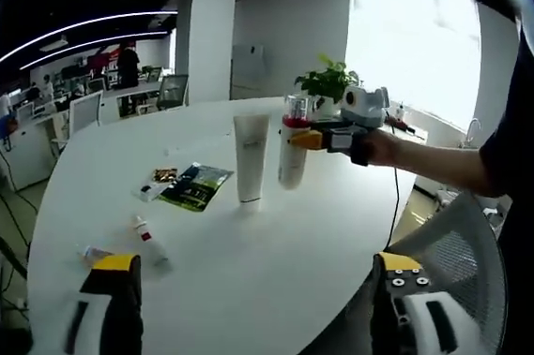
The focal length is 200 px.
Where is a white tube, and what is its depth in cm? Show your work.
Position in the image: (250, 129)
Endpoints: (236, 162), (264, 162)
Size in the image = 264 - 236 = 28 px
Real size: about 4.4 cm
Depth = focal length * real size / size in the image = 200 * 4.4 / 28 = 31.4 cm
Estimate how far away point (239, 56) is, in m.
3.28
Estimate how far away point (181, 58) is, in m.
2.54
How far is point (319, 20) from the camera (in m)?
2.12
